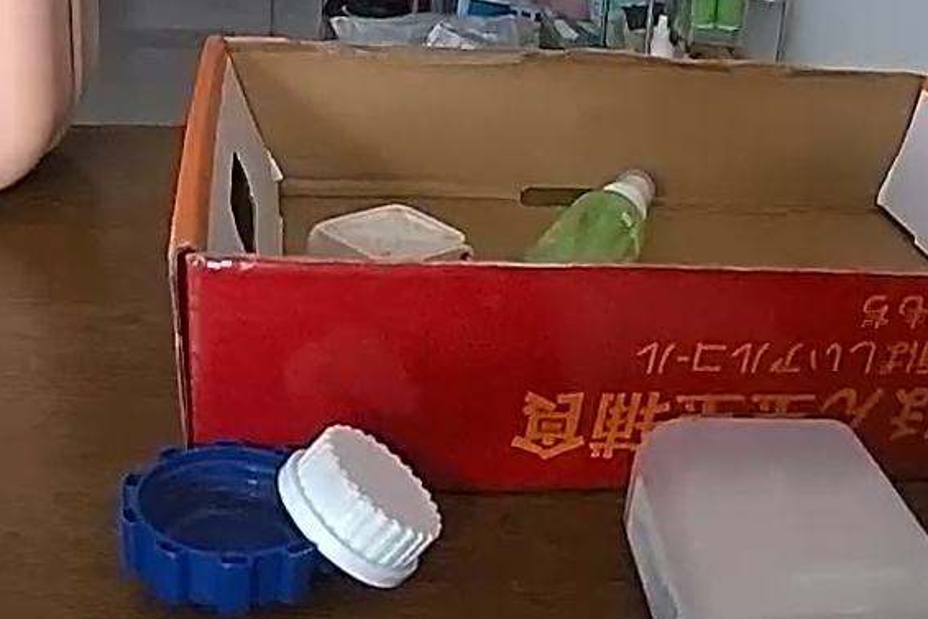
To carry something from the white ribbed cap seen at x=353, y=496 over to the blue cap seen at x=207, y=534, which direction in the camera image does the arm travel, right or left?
Left
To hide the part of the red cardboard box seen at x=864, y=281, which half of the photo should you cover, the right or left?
Right
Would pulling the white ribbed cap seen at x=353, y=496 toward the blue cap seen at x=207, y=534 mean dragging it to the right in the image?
No
